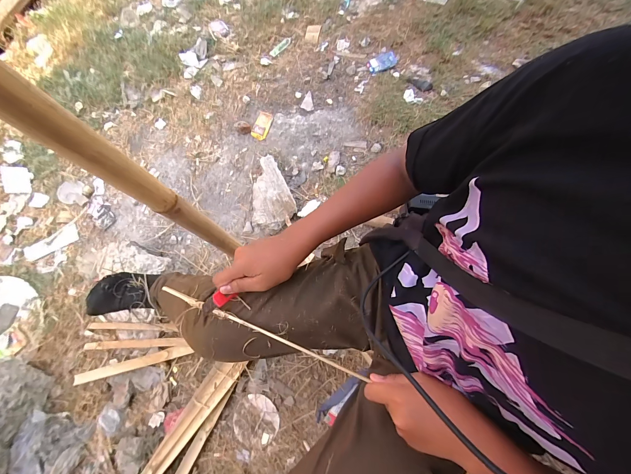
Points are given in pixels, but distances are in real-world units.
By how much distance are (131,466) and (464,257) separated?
96.7cm

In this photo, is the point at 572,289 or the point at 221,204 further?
the point at 221,204

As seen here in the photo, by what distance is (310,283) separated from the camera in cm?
45.3

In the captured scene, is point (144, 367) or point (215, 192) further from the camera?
point (215, 192)

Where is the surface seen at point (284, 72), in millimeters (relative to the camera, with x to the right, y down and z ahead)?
(-126, -662, 1120)

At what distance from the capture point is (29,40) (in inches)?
48.71

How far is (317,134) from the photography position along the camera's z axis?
3.272ft

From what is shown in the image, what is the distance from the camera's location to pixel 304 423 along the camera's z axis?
72.1 cm

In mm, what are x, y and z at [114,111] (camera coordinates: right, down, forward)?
(-814, -505, 1125)

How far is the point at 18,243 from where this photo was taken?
0.988 metres

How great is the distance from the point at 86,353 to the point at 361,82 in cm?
129.2

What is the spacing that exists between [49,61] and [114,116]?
432 mm

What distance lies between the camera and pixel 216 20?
1172 mm

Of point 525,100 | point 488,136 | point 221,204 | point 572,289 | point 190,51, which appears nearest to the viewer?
point 572,289

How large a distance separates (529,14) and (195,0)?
4.310 ft

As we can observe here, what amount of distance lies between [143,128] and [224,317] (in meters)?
1.034

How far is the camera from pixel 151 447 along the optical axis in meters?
0.744

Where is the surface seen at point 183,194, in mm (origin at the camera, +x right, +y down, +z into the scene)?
(-464, -151, 981)

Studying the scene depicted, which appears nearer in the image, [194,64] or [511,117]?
[511,117]

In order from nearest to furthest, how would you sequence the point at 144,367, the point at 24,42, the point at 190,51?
the point at 144,367
the point at 190,51
the point at 24,42

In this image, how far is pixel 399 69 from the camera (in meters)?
1.031

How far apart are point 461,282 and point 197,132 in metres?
1.094

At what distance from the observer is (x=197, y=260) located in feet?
3.022
